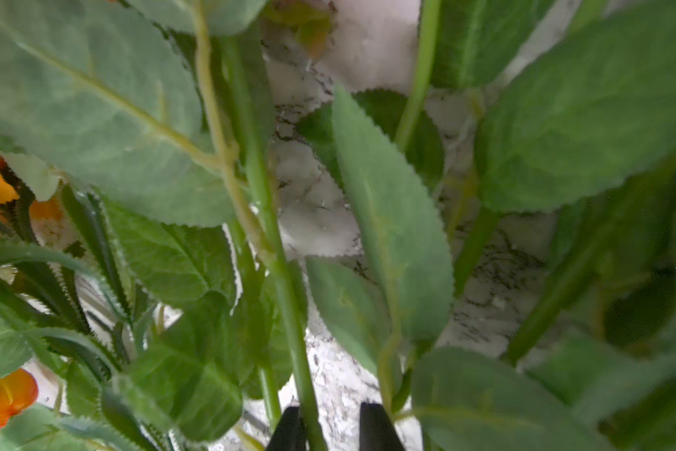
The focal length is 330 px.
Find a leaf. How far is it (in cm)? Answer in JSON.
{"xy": [632, 89], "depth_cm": 5.2}
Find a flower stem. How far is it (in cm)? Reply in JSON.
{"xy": [255, 164], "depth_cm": 7.9}
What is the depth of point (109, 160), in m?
0.072
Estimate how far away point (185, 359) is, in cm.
7.3
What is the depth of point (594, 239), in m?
0.070
